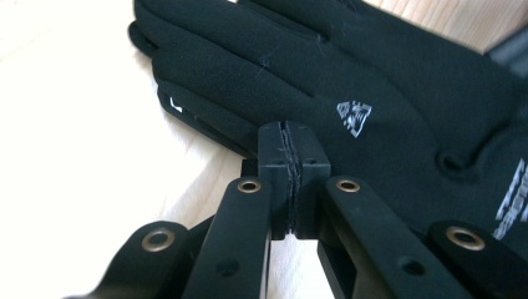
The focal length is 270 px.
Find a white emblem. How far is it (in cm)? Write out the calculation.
Pixel: (354, 111)
Edges: (336, 108), (364, 122)
Apparent span = √((364 - 336)² + (122 - 108)²) = 31 px
True span ≈ 1.3 cm
Distance from the camera = focal length · true span / apparent span = 270 · 1.3 / 31 = 11.3 cm
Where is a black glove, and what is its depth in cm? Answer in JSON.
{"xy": [411, 107], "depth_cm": 11.2}
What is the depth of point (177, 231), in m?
0.061
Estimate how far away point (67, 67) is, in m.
0.123
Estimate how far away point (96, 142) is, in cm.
11.4
